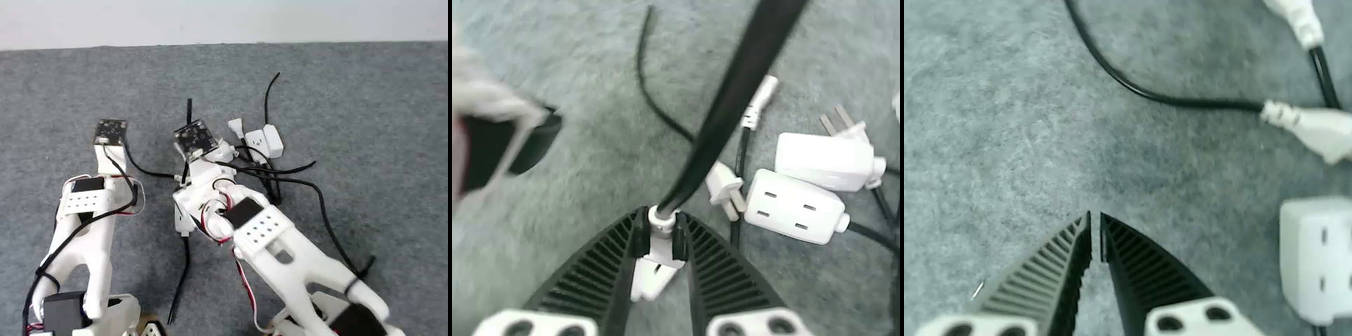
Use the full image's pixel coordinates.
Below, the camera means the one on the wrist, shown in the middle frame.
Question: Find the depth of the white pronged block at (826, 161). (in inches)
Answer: 7.1 in

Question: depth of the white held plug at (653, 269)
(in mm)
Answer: 190 mm

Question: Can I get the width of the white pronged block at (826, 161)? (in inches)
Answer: 1.3 in

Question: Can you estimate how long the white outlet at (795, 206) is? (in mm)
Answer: 57 mm

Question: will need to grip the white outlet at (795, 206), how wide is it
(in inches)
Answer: 1.3 in

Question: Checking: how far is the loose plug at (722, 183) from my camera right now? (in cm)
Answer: 19.3 cm

